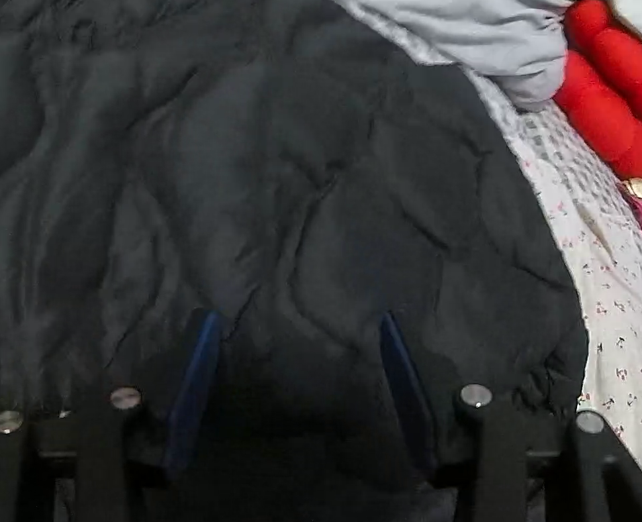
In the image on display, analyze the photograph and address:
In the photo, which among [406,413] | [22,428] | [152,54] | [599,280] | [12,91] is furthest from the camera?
[599,280]

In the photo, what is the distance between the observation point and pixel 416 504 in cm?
16.9

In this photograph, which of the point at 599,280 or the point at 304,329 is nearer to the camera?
the point at 304,329

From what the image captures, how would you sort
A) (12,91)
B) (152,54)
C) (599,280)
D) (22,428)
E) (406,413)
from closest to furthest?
1. (22,428)
2. (406,413)
3. (12,91)
4. (152,54)
5. (599,280)

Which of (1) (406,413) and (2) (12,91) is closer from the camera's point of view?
(1) (406,413)

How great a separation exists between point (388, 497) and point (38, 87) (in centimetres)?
23.1

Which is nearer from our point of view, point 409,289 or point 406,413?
point 406,413

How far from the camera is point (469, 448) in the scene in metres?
0.068

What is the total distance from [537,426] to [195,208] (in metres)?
0.131

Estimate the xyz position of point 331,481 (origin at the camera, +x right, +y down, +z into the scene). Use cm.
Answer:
(0.6, 9.4, 15.6)

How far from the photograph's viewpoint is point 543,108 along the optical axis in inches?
22.77

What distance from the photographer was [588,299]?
1.101ft

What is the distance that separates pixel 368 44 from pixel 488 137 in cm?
9.9

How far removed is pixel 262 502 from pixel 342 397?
55 millimetres

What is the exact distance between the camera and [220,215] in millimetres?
154

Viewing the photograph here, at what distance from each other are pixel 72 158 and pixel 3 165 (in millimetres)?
27

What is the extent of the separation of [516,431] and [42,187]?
0.493ft

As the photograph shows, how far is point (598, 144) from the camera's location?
590mm

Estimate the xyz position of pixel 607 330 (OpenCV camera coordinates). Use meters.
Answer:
(0.275, 0.073, 0.319)

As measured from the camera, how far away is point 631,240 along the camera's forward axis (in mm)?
476

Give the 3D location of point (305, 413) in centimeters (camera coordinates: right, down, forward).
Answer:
(-0.6, 6.1, 15.6)

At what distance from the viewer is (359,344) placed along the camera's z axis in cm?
17.1

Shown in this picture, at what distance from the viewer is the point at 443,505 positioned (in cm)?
17.5
